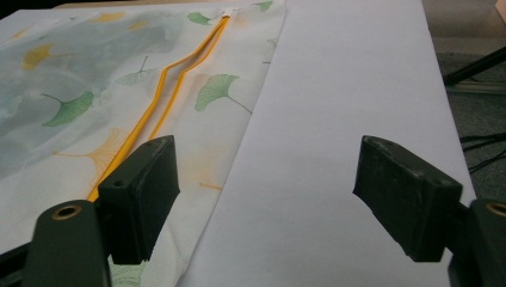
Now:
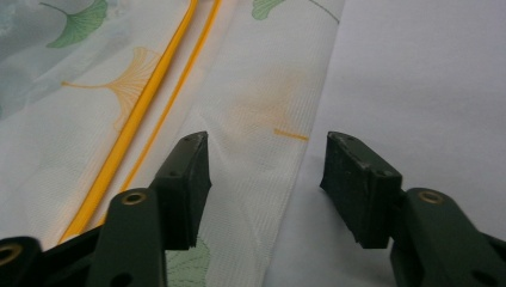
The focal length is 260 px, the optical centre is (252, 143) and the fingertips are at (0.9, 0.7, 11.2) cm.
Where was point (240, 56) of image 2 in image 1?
[185, 135]
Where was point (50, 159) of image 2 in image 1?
[36, 209]
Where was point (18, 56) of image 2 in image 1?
[18, 132]
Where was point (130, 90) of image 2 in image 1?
[104, 158]
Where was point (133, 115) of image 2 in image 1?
[104, 175]
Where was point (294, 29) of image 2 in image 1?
[221, 117]
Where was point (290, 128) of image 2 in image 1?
[211, 182]
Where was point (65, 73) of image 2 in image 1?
[55, 145]
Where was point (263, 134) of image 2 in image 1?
[191, 186]
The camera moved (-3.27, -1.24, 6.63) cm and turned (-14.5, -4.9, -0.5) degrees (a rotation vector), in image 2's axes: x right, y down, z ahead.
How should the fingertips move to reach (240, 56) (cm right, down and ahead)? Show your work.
Match in image 1: (185, 135)
Lens distortion: small
With the camera's turn undone = (185, 135) rotated by (14.5, 4.9, 0.5) degrees = (206, 67)
Disparity in x = 206 − 240 = -34 px
Pixels from centre = 206 − 252 = -46 px
Depth = (focal length × move right − pixels from centre × move ahead) ÷ disparity = (260 × (-3.27) − (-46) × 6.63) ÷ (-34) = (-850.2 − (-304.98)) ÷ (-34) = -545.22 ÷ (-34) = 16.0 cm
Right of the camera = (x − centre x) × depth ÷ focal length = (240 − 252) × 16.0 ÷ 260 = -0.7 cm
Down from the camera = (y − centre y) × depth ÷ focal length = (56 − 143) × 16.0 ÷ 260 = -5.4 cm
Offset = (right, down, depth) − fingertips = (-0.7, -5.4, 16.0) − (0.9, 0.7, 11.2) = (-1.6, -6.1, 4.8) cm
Would closing now pinch that exact spot? no
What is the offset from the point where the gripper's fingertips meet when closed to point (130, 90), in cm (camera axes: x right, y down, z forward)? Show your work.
Match in image 1: (104, 158)
Lens distortion: small
With the camera's turn undone = (104, 158) rotated by (14.5, 4.9, 0.5) degrees = (130, 91)
Disparity in y = 91 − 90 = 1 px, too small to triangulate
Depth by eye ≈ 16.2 cm
Right of the camera = (x − centre x) × depth ÷ focal length = (130 − 252) × 16.2 ÷ 260 = -7.6 cm
Down from the camera = (y − centre y) × depth ÷ focal length = (90 − 143) × 16.2 ÷ 260 = -3.3 cm
Offset = (right, down, depth) − fingertips = (-7.6, -3.3, 16.2) − (0.9, 0.7, 11.2) = (-8.5, -4.0, 5.0) cm
Would closing now pinch that exact spot? no
